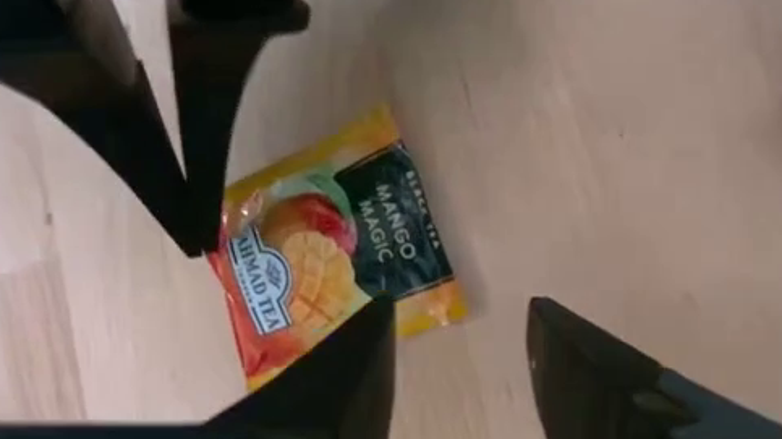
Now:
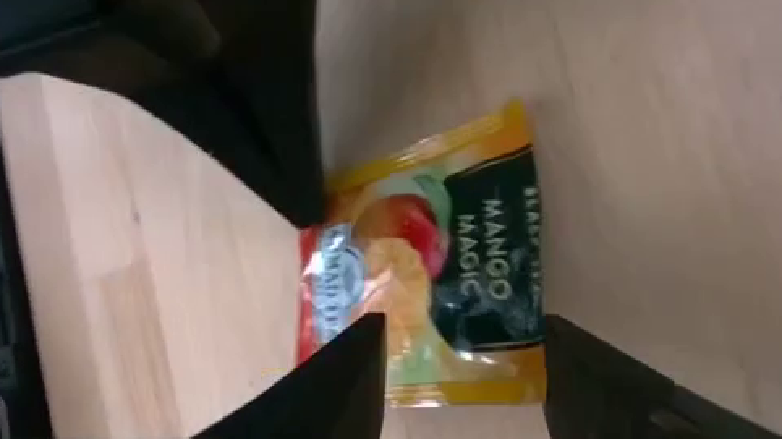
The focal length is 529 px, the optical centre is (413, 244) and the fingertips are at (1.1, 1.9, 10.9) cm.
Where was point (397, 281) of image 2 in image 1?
[320, 265]
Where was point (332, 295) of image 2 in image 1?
[261, 292]
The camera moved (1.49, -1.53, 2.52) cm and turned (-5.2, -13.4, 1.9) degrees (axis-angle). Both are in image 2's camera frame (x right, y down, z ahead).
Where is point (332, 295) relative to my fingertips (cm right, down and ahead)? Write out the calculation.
In image 1: (261, 292)
Lens distortion: small
Corrected for the turn = (261, 292) rotated by (5.2, 13.4, -1.9) degrees = (390, 246)
Disparity in x = 390 - 332 = 58 px
Pixels from centre = 390 - 413 = -23 px
Depth = (focal length · move right - pixels from centre · move ahead) / disparity = (529 · 1.49 - (-23) · 2.52) / 58 = (788.21 - (-57.96)) / 58 = 846.17 / 58 = 14.6 cm
Right of the camera = (x - centre x) · depth / focal length = (332 - 413) · 14.6 / 529 = -2.2 cm
Down from the camera = (y - centre y) · depth / focal length = (295 - 244) · 14.6 / 529 = 1.4 cm
From the fingertips = (right, down, depth) - fingertips = (-2.2, 1.4, 14.6) - (1.1, 1.9, 10.9) = (-3.3, -0.5, 3.7) cm
Between the fingers? no
